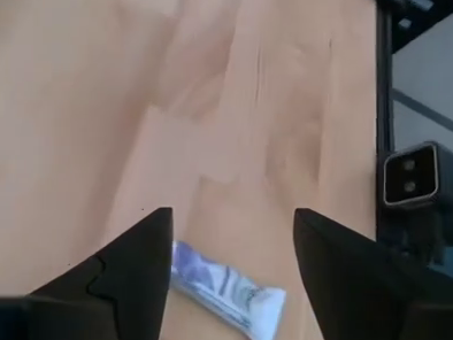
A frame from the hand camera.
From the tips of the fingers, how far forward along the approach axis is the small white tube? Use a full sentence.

The remaining forward travel before the fingers are even with the small white tube is 73 mm.

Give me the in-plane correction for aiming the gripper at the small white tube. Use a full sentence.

The lateral and vertical move bringing the gripper in line with the small white tube is 13 mm right and 90 mm down.

